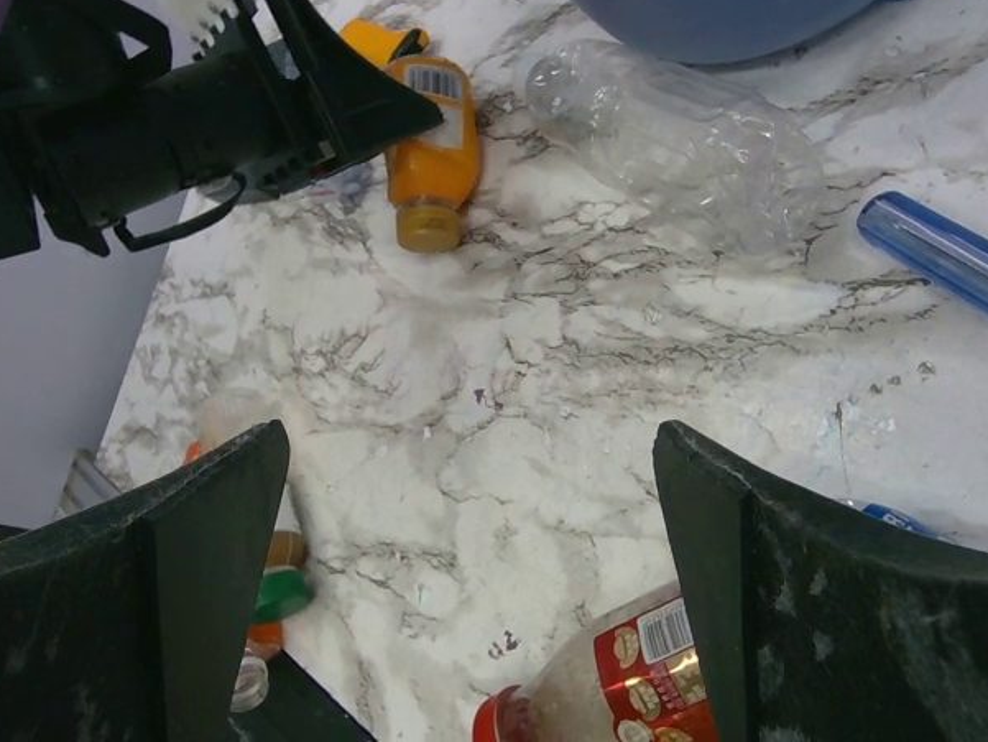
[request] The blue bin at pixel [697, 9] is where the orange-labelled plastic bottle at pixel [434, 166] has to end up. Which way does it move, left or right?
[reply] right
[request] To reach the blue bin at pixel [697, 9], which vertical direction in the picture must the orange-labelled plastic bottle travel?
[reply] up
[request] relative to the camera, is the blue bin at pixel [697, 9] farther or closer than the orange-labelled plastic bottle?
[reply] closer
